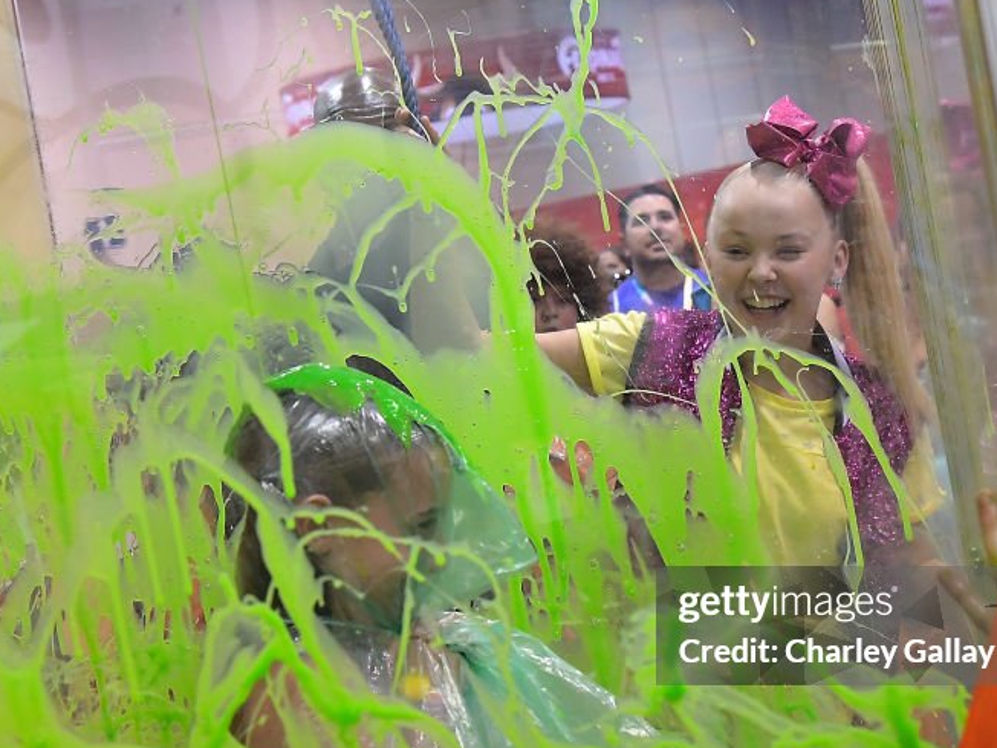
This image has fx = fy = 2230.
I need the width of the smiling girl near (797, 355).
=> About 0.41 m.
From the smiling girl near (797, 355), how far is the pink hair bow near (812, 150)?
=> About 0.25 m.
